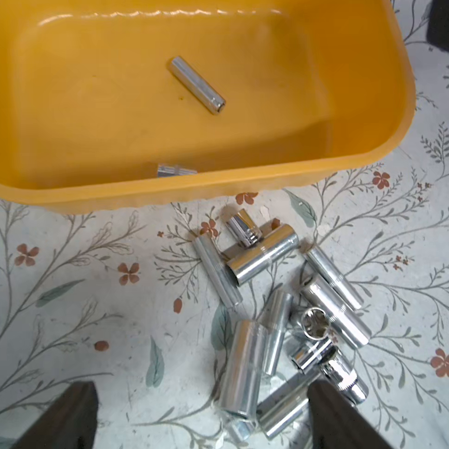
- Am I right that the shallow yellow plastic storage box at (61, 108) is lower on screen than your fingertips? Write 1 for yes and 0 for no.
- 0
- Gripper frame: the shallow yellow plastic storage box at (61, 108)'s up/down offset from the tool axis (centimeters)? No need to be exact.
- up: 6 centimeters
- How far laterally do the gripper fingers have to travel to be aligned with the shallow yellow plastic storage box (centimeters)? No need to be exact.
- left: 10 centimeters
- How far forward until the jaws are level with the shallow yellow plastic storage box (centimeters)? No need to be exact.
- approx. 15 centimeters
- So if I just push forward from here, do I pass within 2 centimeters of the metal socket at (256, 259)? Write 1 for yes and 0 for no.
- 0
